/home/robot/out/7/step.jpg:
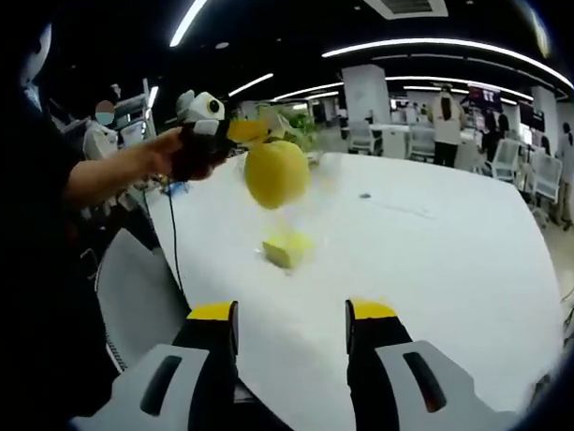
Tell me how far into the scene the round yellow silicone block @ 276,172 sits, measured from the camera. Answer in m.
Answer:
Approx. 0.200m
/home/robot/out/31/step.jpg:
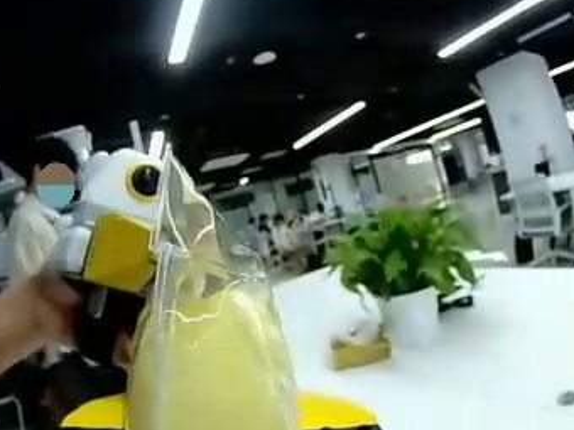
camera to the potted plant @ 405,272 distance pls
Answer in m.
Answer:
Approx. 0.721m
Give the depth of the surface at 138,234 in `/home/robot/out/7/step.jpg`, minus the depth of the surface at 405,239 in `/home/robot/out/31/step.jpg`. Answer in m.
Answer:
0.307m
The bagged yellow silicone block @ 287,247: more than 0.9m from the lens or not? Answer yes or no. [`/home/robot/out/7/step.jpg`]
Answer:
No
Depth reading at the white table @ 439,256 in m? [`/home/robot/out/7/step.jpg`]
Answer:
Approx. 0.322m
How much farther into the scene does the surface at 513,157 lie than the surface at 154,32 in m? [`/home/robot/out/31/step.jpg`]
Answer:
Approx. 2.153m
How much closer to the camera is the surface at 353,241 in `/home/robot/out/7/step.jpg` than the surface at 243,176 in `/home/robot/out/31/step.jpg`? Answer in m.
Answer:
5.081m
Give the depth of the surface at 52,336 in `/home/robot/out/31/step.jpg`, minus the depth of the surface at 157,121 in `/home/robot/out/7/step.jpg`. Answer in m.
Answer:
-4.271m
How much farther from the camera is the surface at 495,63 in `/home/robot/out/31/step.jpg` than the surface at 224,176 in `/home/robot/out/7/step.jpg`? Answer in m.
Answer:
3.253m
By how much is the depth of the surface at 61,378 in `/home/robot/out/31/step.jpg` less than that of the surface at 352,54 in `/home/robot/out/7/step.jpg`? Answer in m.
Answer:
2.623m
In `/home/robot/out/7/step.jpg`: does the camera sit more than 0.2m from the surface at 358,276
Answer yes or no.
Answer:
Yes
